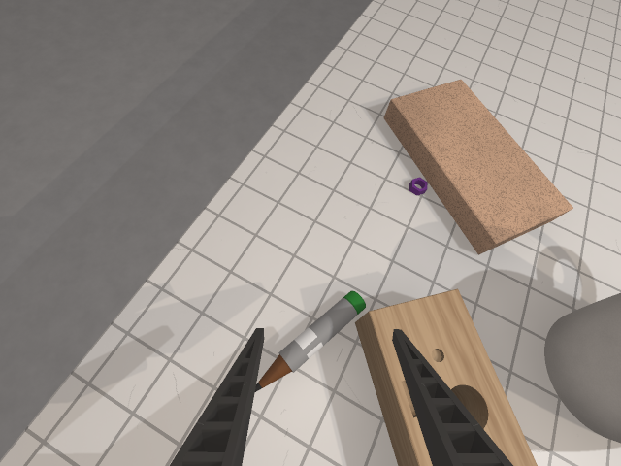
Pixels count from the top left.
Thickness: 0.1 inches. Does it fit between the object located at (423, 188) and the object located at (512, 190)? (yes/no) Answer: Yes
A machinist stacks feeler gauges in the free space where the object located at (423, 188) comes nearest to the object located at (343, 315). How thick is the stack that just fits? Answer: 4.1 inches
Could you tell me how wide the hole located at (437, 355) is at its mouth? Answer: 0.3 inches
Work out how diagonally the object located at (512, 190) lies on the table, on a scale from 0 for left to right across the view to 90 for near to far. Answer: 66 deg
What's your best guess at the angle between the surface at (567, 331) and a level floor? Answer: 83 deg
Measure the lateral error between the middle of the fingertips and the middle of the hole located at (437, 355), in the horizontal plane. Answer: 2.5 inches
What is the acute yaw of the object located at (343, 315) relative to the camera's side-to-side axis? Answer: 40 deg
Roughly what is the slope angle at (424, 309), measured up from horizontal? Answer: 0 deg
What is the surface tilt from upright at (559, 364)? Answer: 8 deg
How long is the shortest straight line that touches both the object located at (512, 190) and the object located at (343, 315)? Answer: 4.1 inches
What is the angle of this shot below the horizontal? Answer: 65 deg
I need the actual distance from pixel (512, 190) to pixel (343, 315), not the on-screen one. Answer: 6.5 inches
